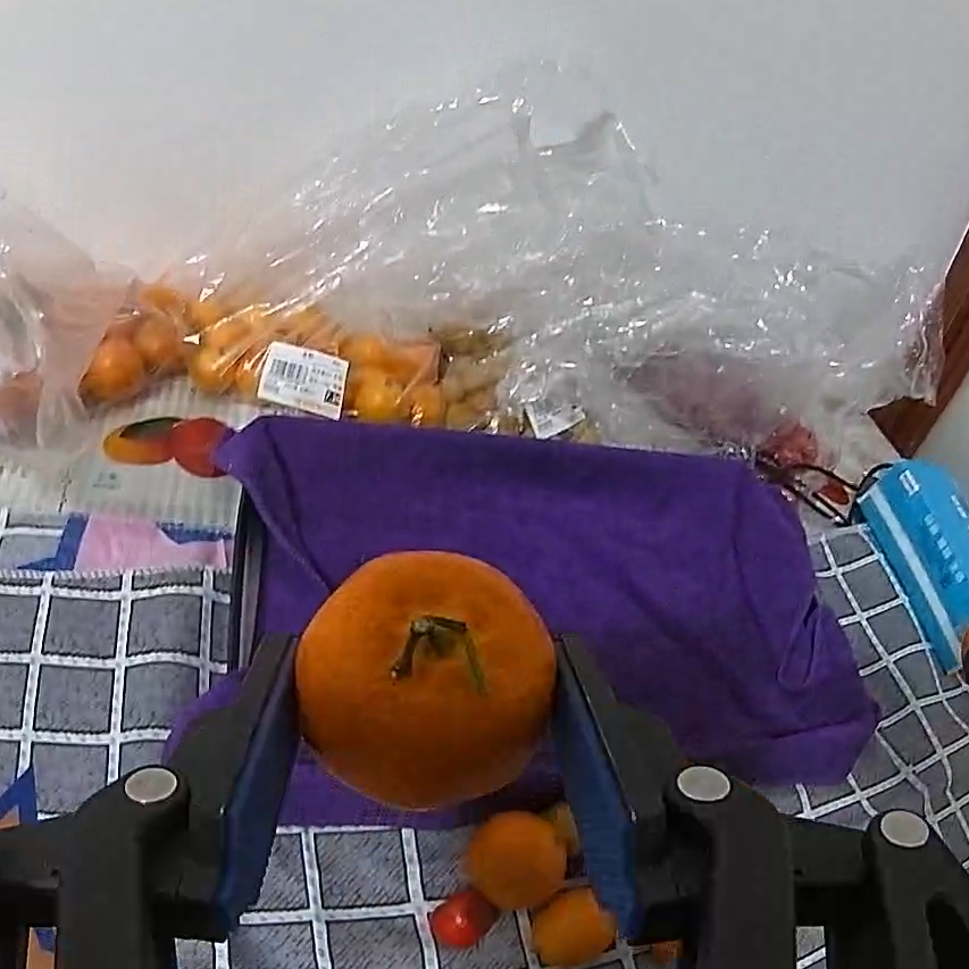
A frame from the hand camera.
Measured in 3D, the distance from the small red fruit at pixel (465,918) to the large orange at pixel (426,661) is twenty centimetres.
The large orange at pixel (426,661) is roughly four centimetres across.
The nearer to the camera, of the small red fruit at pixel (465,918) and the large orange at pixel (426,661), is the large orange.
